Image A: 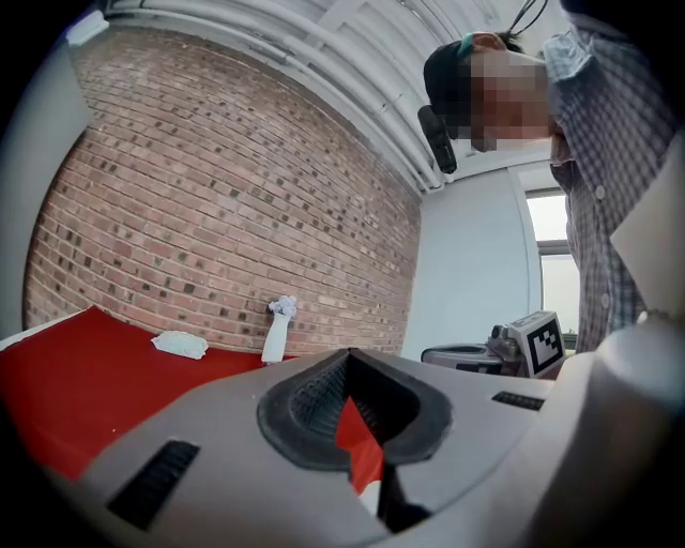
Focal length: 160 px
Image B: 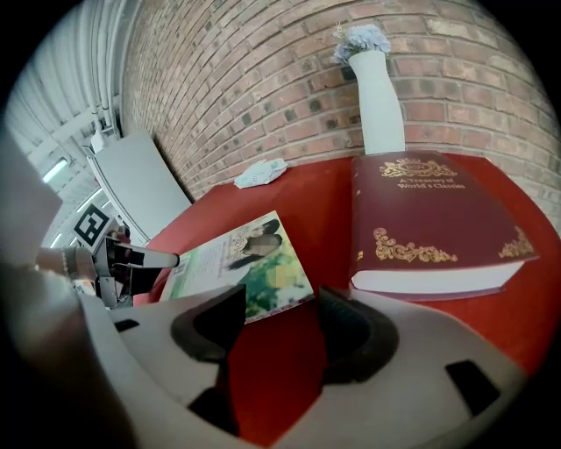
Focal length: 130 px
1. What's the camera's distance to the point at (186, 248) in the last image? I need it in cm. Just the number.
27.9
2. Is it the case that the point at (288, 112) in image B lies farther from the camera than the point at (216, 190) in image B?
No
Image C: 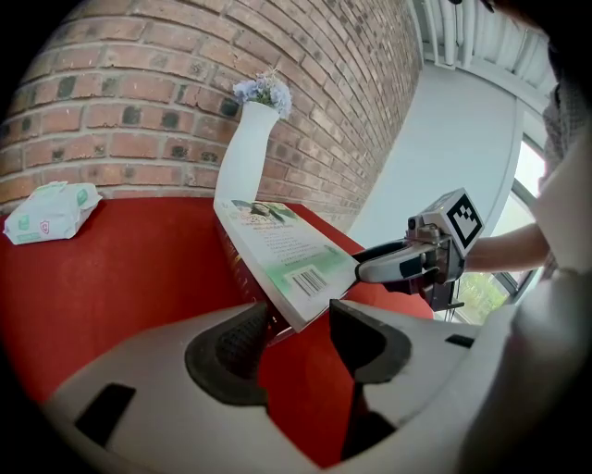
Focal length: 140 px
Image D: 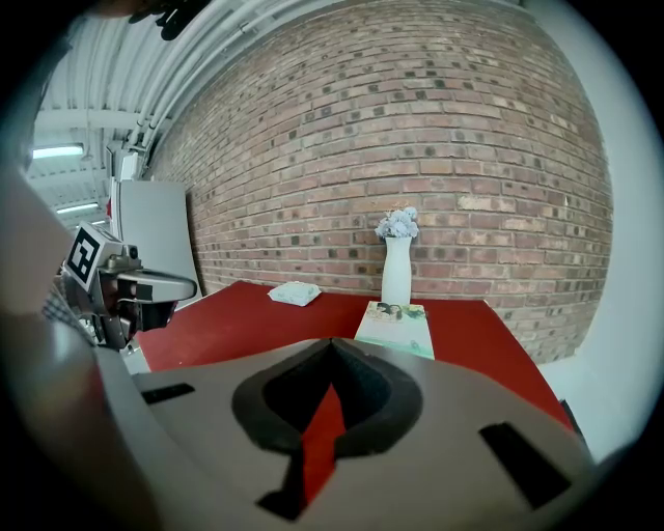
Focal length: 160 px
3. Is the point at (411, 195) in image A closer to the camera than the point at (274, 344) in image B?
No
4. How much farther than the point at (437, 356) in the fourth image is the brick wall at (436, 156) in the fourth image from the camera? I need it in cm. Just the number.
11.3
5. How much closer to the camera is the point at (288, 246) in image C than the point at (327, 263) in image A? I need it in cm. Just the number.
78.9
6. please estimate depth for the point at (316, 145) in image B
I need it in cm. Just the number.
38.2
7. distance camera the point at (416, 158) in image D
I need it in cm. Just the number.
42.7
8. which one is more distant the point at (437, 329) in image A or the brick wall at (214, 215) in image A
point at (437, 329) in image A
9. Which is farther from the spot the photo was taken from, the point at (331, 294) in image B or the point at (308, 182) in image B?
point at (308, 182) in image B
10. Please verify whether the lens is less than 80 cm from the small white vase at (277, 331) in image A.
Yes
